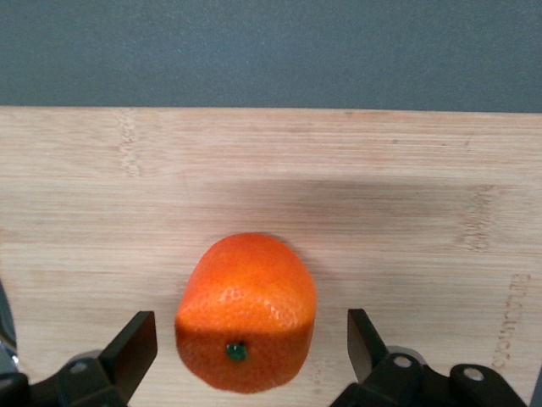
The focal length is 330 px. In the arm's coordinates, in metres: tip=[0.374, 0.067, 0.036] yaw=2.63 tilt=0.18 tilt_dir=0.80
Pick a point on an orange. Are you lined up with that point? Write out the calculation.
Orange: at (247, 309)
Going straight down, the gripper lands at: (252, 331)
Gap right in the picture ≈ 0.001 m
Gap up in the picture ≈ 0.028 m
Picture right, in the arm's axes = (cos(yaw), sin(yaw)) = (cos(2.63), sin(2.63)) = (-0.872, 0.490)
Picture up, in the arm's axes = (-sin(yaw), cos(yaw)) = (-0.490, -0.872)
Move = gap right × picture right + gap up × picture up = 0.001 × (-0.872, 0.490) + 0.028 × (-0.490, -0.872) = (-0.015, -0.024) m
Target = tip + move = (0.374, 0.067) + (-0.015, -0.024) = (0.359, 0.043) m
Distance to move = √((-0.015)² + (-0.024)²) = 0.028 m
Lined up (within 0.02 m)? 0.028 ≥ 0.02, so no
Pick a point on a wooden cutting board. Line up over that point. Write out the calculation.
Wooden cutting board: at (409, 211)
Going straight down, the gripper lands at: (252, 331)
Gap right in the picture ≈ 0.081 m
Gap up in the picture ≈ 0.054 m
Picture right, in the arm's axes = (cos(yaw), sin(yaw)) = (cos(2.63), sin(2.63)) = (-0.872, 0.490)
Picture up, in the arm's axes = (-sin(yaw), cos(yaw)) = (-0.490, -0.872)
Move = gap right × picture right + gap up × picture up = 0.081 × (-0.872, 0.490) + 0.054 × (-0.490, -0.872) = (-0.097, -0.007) m
Target = tip + move = (0.374, 0.067) + (-0.097, -0.007) = (0.277, 0.060) m
Distance to move = √((-0.097)² + (-0.007)²) = 0.097 m
Already lined up (within 0.02 m)? 0.097 ≥ 0.02, so no
